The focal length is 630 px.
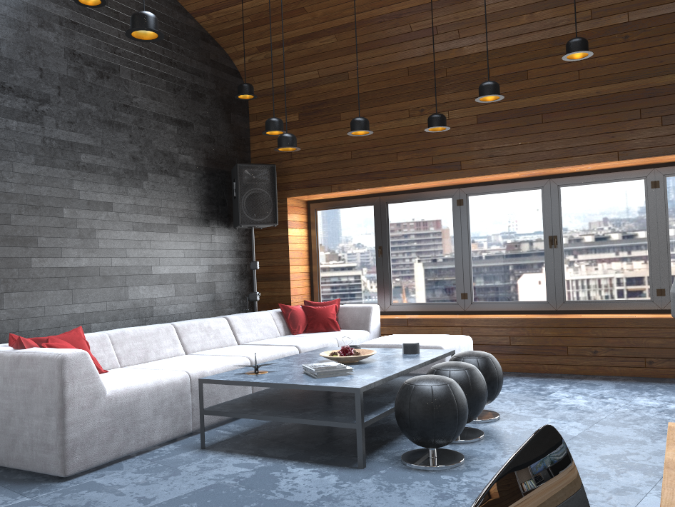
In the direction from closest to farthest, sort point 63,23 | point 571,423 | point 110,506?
point 110,506, point 571,423, point 63,23

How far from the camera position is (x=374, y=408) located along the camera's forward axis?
3.72 metres

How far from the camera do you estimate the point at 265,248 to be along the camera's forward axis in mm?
7641

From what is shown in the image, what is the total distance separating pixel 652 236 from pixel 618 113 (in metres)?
1.22

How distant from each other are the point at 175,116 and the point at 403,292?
315 centimetres

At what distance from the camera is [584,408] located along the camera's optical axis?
4.55 meters

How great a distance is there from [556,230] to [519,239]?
388 mm

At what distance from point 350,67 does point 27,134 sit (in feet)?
11.4

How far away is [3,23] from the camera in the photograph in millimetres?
4976

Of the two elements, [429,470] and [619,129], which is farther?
[619,129]

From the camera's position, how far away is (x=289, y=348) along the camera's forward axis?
210 inches

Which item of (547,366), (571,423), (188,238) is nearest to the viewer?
(571,423)

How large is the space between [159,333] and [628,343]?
4.10 meters

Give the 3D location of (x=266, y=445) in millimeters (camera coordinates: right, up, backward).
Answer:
(-438, -1186, -3894)

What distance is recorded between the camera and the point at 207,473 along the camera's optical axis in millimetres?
3401

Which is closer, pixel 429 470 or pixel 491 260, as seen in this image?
pixel 429 470

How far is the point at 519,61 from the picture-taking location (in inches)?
244

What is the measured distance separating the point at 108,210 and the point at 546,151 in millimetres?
4151

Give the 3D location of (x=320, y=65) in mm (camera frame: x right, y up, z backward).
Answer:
(-190, 2131, -7192)

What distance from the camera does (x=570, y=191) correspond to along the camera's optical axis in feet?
21.0

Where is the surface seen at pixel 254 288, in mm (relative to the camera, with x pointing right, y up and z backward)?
(-939, -399, -7143)

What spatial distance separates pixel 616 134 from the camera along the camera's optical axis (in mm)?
5774
